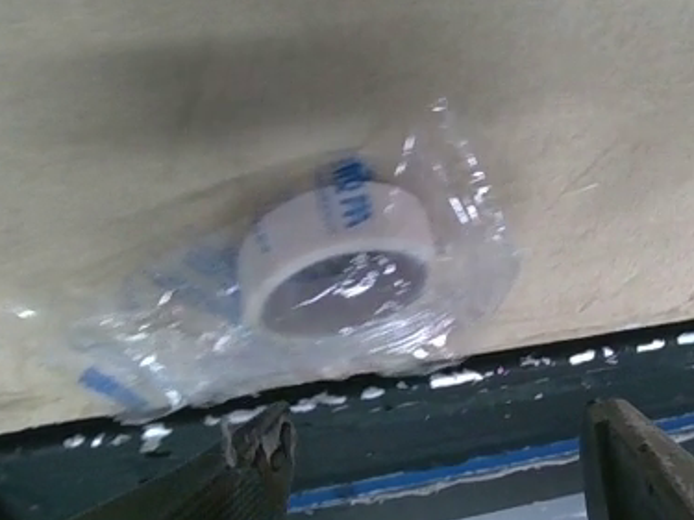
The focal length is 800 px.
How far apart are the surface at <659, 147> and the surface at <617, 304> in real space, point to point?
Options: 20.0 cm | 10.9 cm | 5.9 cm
5.9 cm
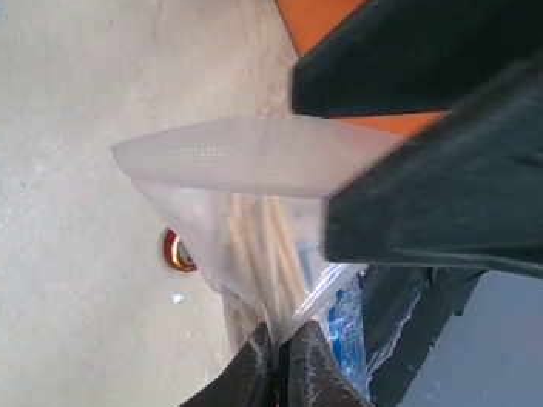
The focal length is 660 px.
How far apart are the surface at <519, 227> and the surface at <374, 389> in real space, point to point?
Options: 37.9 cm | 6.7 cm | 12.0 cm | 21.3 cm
37.9 cm
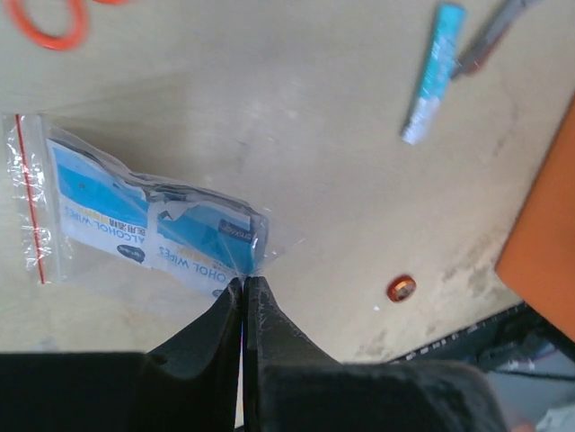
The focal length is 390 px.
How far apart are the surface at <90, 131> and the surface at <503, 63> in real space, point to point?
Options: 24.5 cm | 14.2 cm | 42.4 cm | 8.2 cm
24.5 cm
